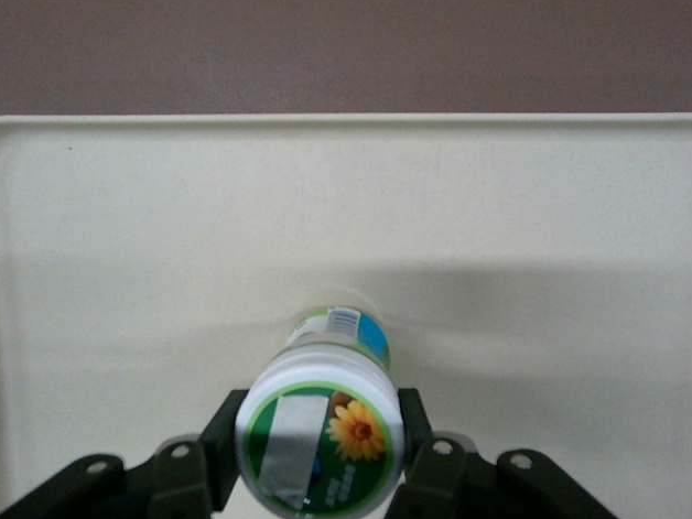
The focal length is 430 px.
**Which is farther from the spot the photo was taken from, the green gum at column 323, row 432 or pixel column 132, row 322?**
pixel column 132, row 322

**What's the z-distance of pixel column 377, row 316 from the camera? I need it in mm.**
211 mm

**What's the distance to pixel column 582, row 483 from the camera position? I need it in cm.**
21.3 cm

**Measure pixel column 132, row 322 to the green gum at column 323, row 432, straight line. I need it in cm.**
13.9 cm

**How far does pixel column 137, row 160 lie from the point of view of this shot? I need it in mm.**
210 mm

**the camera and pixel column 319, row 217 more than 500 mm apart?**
no

